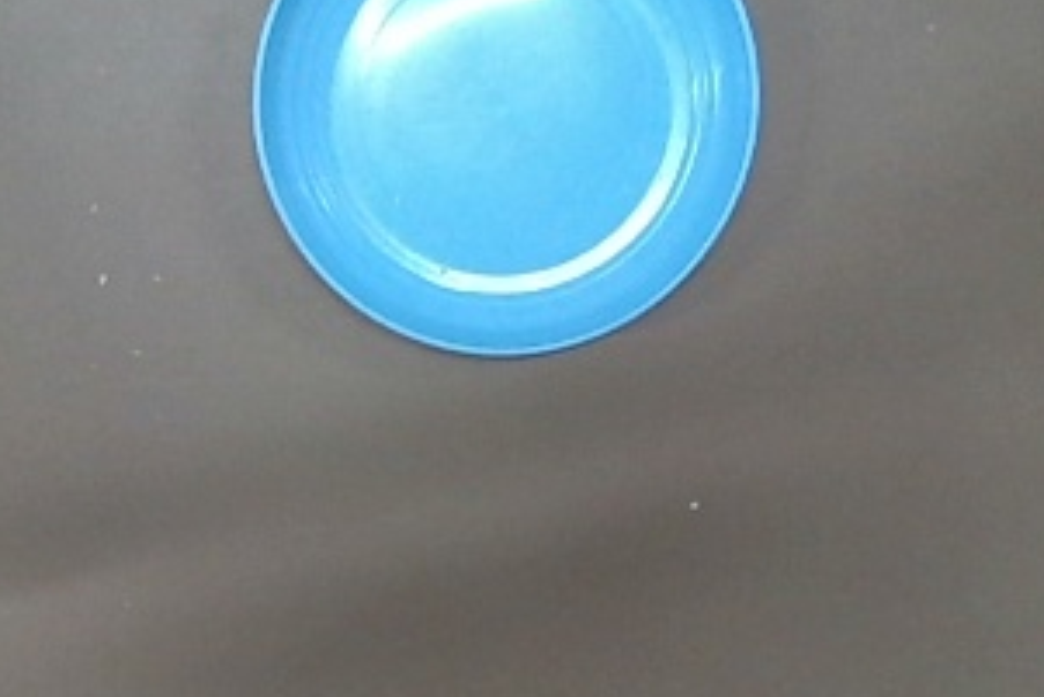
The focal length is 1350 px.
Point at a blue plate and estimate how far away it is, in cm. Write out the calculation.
Pixel: (504, 67)
Opposite edges: (254, 98), (757, 98)
Span in the image = 757 − 254 = 503 px
Physical span ≈ 19.9 cm
Depth = focal length × physical span / span in the image = 1350 × 19.9 / 503 = 53.4 cm
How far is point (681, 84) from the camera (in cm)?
53.9
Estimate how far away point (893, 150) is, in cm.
55.4
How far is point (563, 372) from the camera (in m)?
0.571
